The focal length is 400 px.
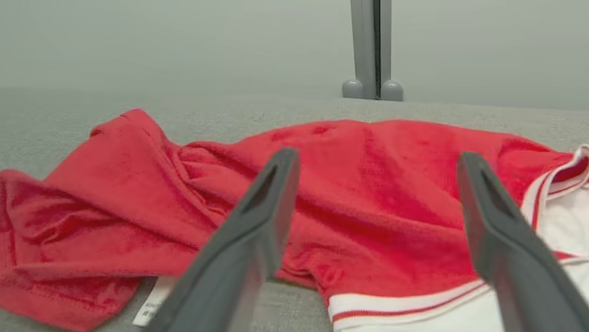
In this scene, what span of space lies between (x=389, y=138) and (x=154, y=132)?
0.159 m

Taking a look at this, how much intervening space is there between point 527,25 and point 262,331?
0.576 metres

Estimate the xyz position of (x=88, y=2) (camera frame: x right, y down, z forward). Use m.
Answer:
(-0.367, -0.297, 0.787)

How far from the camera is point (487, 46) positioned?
0.588 metres

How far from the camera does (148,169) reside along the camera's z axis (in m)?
0.276

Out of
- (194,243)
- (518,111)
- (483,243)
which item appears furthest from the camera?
(518,111)

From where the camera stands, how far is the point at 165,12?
0.746 metres

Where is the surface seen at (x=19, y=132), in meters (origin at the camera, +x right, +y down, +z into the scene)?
(-0.263, -0.034, 0.444)

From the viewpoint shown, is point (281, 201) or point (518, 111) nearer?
point (281, 201)

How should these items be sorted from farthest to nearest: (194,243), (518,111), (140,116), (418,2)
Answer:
(418,2) → (518,111) → (140,116) → (194,243)

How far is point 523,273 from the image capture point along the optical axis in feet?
0.214

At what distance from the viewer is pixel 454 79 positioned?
2.114ft

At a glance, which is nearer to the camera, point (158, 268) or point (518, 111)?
point (158, 268)

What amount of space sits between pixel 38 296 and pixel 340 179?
16.9 centimetres

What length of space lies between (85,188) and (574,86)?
0.669 m

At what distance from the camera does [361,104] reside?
418 mm

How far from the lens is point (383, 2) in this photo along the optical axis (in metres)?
0.607

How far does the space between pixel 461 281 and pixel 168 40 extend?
0.724 meters

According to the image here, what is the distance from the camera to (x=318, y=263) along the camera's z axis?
22.3 cm

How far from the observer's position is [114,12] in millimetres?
783

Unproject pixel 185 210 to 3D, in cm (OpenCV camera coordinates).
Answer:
(-6.4, 2.6, 26.4)

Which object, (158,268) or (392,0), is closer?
(158,268)

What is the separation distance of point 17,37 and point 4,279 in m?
0.837
